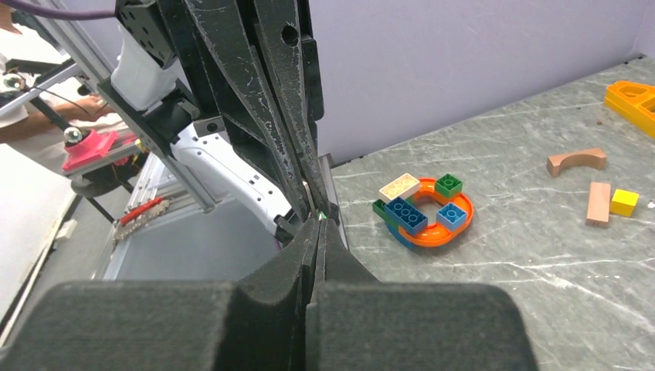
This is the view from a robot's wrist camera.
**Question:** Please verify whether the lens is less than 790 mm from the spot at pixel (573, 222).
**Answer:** yes

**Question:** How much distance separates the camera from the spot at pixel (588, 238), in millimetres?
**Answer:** 462 mm

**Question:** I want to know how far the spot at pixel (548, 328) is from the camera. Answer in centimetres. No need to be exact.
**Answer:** 40 cm

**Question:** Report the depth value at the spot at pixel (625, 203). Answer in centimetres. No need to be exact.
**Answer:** 45 cm

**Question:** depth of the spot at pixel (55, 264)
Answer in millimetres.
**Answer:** 2250 mm

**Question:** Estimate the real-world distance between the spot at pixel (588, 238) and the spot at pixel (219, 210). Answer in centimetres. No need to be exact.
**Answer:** 69 cm

